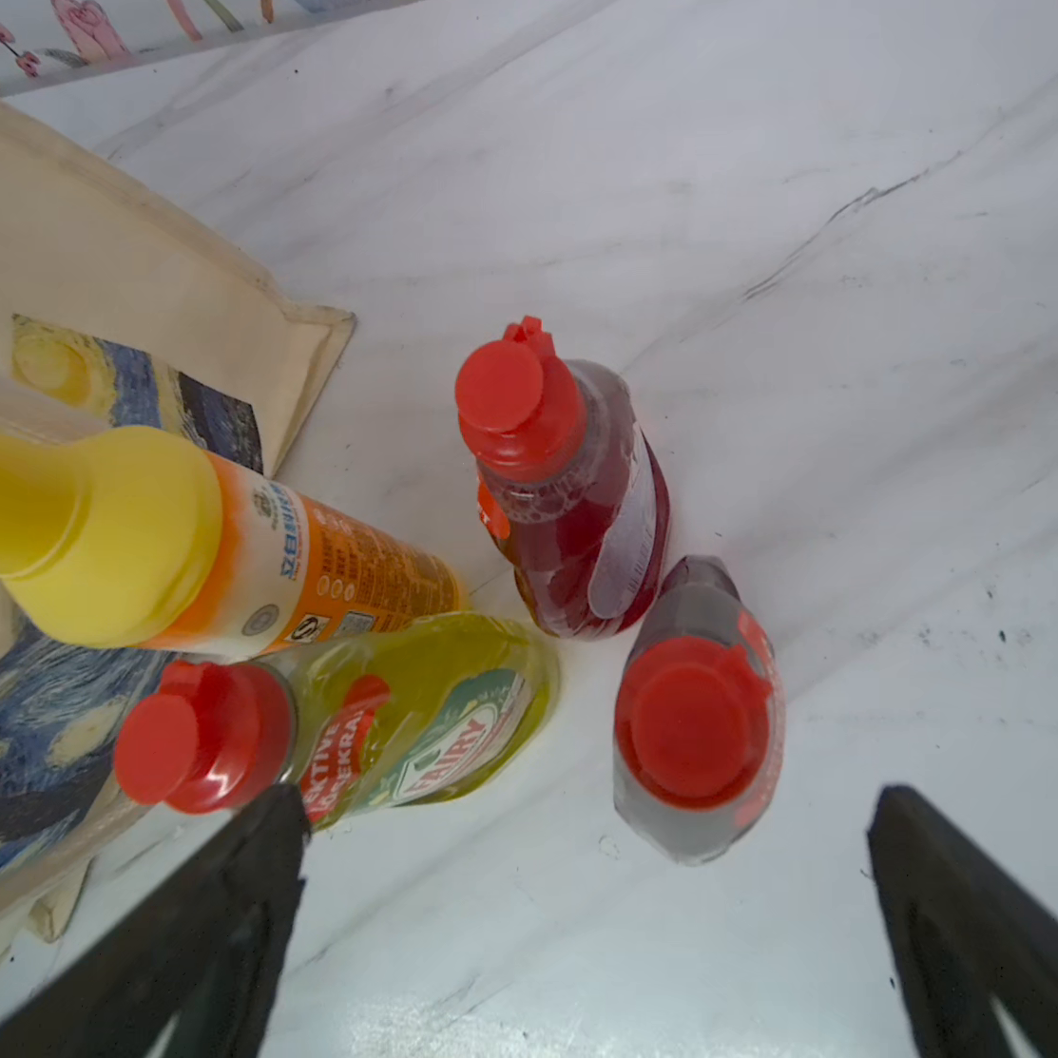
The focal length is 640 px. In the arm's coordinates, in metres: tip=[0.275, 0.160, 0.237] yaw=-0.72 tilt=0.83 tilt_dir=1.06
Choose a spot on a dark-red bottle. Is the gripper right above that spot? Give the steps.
Dark-red bottle: pixel (570, 477)
Going straight down, the gripper lands at: (617, 804)
Error right in the picture ≈ -0.015 m
Error up in the picture ≈ 0.068 m
Picture right, in the arm's axes = (cos(yaw), sin(yaw)) = (cos(-0.72), sin(-0.72)) = (0.752, -0.659)
Picture up, in the arm's axes = (-sin(yaw), cos(yaw)) = (0.659, 0.752)
Move = error right × picture right + error up × picture up = -0.015 × (0.752, -0.659) + 0.068 × (0.659, 0.752) = (0.034, 0.061) m
Goal = tip + move = (0.275, 0.160) + (0.034, 0.061) = (0.309, 0.221) m
Length of the move = √(0.034² + 0.061²) = 0.070 m
Lined up (within 0.02 m)? 0.070 ≥ 0.02, so no
